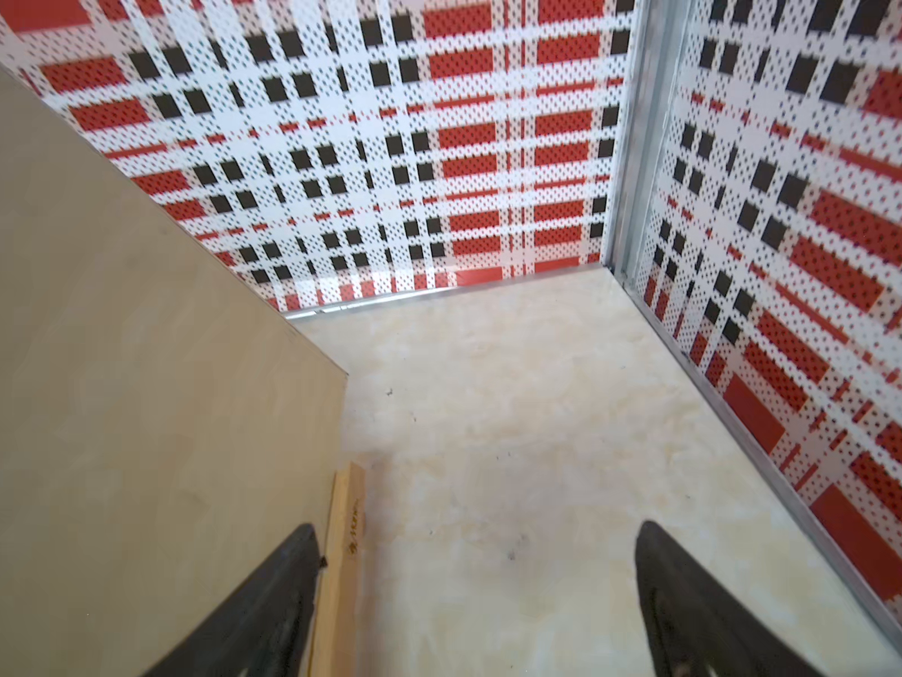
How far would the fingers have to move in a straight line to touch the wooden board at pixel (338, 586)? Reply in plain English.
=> The wooden board at pixel (338, 586) is 17.7cm away.
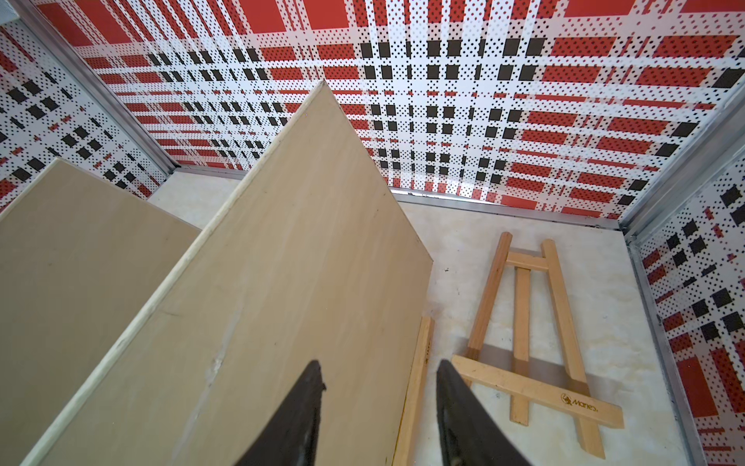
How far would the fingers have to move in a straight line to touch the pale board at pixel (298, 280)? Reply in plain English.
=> The pale board at pixel (298, 280) is 13.1cm away.
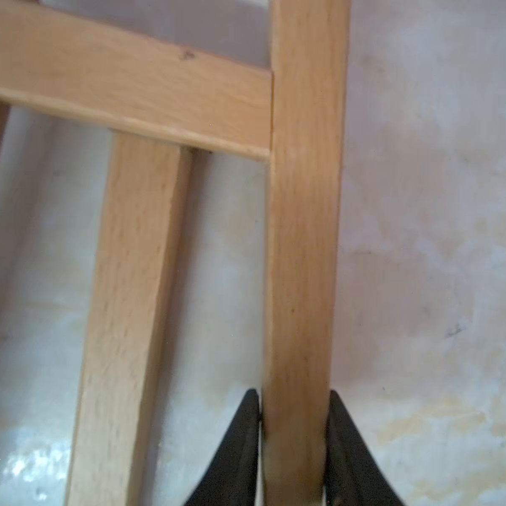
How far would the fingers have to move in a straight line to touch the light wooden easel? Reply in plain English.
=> The light wooden easel is 9.3cm away.
